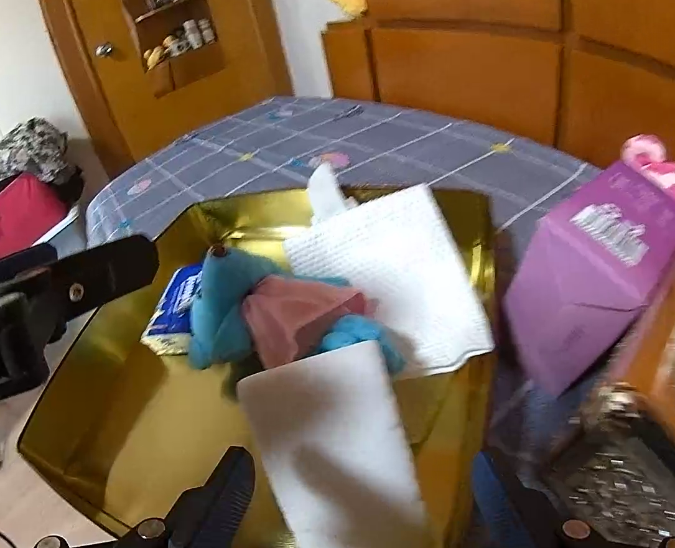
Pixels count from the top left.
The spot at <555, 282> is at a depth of 16 cm.
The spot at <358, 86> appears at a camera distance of 78 cm.
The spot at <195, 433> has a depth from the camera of 23 cm.
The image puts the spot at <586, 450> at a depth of 11 cm.
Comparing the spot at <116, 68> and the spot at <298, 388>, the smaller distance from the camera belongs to the spot at <298, 388>.
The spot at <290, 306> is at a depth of 21 cm.
